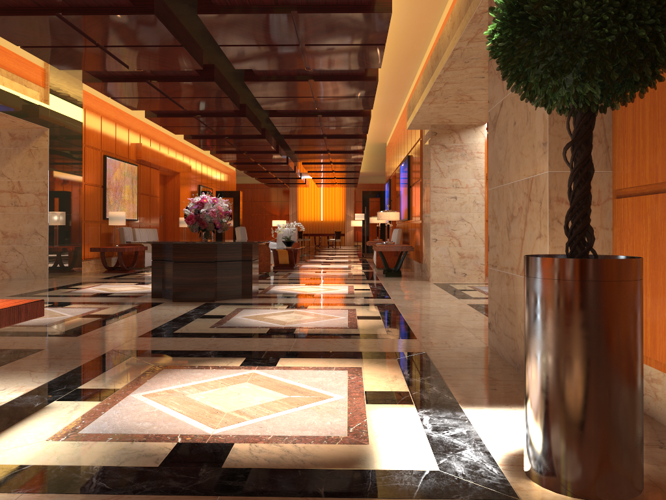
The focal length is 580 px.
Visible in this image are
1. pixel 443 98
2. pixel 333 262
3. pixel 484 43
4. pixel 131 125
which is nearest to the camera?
pixel 484 43

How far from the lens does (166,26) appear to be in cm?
687

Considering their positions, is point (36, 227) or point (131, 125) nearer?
point (36, 227)

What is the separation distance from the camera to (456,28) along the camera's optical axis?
574 cm

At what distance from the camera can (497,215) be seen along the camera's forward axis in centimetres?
413

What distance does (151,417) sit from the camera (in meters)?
2.70

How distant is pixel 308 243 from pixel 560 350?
32.8 metres

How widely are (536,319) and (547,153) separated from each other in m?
1.38

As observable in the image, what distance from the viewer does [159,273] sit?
7.49 m

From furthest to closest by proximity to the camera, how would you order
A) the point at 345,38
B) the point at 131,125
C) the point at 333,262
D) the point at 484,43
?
the point at 333,262 → the point at 131,125 → the point at 345,38 → the point at 484,43

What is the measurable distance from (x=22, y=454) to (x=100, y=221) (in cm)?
1142

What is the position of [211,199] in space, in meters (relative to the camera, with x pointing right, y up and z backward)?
(-1.61, 0.36, -7.60)

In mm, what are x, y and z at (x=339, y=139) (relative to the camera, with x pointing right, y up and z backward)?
(162, 2292, -15147)

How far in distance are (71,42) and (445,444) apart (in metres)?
7.10

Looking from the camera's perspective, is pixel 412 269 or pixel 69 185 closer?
pixel 69 185

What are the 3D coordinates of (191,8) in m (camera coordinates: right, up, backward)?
(-2.09, 3.23, -8.52)

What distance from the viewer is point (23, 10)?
6465 mm

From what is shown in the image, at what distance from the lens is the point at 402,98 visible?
14.4 meters

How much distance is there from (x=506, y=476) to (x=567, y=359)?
1.64ft

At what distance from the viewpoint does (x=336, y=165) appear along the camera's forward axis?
20.9 m

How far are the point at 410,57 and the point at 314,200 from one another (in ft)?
78.3

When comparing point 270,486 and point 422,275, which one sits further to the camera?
point 422,275

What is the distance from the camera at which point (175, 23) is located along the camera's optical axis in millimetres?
7203
